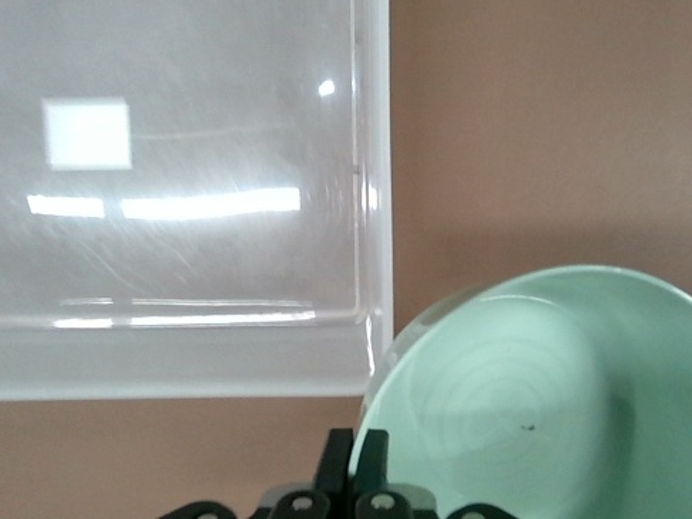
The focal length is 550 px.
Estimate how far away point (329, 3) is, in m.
0.294
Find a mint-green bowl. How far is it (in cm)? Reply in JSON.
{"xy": [579, 400], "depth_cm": 18.8}
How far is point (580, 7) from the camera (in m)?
0.298
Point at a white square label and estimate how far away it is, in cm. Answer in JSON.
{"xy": [88, 131], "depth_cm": 29.6}
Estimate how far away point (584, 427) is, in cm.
18.9
